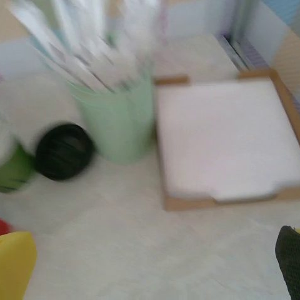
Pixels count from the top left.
The mint tumbler seen at (120, 129) appears at a camera distance of 31.7 cm.
The loose round black lid seen at (64, 151) is approximately 8.6 cm in width.
Measured from the camera, the loose round black lid seen at (64, 151) is 38.1 cm away.
